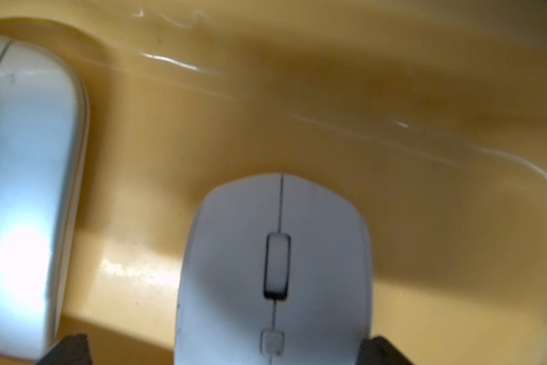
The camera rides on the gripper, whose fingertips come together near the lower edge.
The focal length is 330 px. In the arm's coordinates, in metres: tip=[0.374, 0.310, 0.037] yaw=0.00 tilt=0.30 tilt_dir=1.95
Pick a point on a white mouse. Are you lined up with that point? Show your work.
White mouse: at (275, 288)
Where the gripper would land: (230, 353)
Offset right in the image: about 0.013 m
Offset up in the image: about 0.017 m
Image right, in the arm's axes = (cos(yaw), sin(yaw)) = (cos(0.00), sin(0.00)) = (1.000, 0.000)
Image up, in the arm's axes = (-sin(yaw), cos(yaw)) = (0.000, 1.000)
Move = offset right * image right + offset up * image up = 0.013 * (1.000, 0.000) + 0.017 * (0.000, 1.000) = (0.013, 0.017) m
Goal = tip + move = (0.374, 0.310) + (0.013, 0.017) = (0.387, 0.327) m
Distance to move = sqrt(0.013^2 + 0.017^2) = 0.021 m
Lined up (within 0.02 m)? 0.021 >= 0.02, so no
